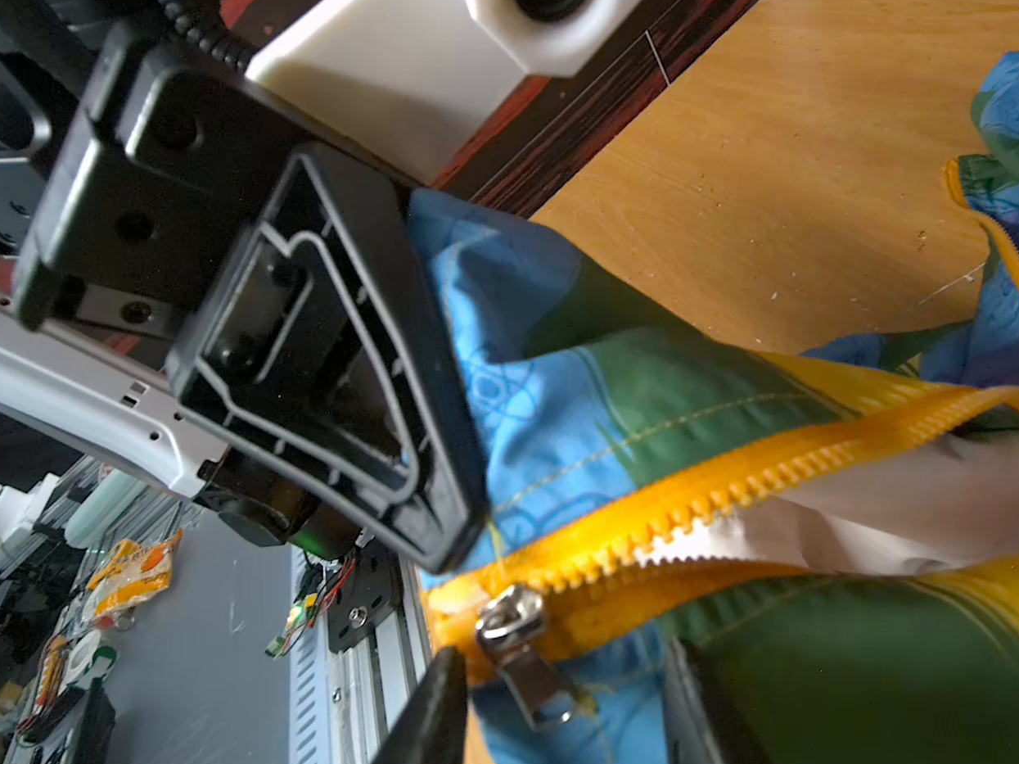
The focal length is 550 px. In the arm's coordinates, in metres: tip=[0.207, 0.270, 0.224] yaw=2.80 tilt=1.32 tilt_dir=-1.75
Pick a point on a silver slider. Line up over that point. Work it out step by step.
Silver slider: at (508, 620)
Where the gripper would land: (548, 671)
Offset right in the picture ≈ 0.002 m
Offset up in the picture ≈ 0.002 m
Picture right, in the arm's axes = (cos(yaw), sin(yaw)) = (cos(2.80), sin(2.80)) = (-0.942, 0.335)
Picture up, in the arm's axes = (-sin(yaw), cos(yaw)) = (-0.335, -0.942)
Move = offset right * picture right + offset up * picture up = 0.002 * (-0.942, 0.335) + 0.002 * (-0.335, -0.942) = (-0.003, -0.001) m
Target = tip + move = (0.207, 0.270) + (-0.003, -0.001) = (0.204, 0.269) m
Length of the move = sqrt((-0.003)^2 + (-0.001)^2) = 0.003 m
Lined up before the move (within 0.02 m)? 0.003 < 0.02, so yes
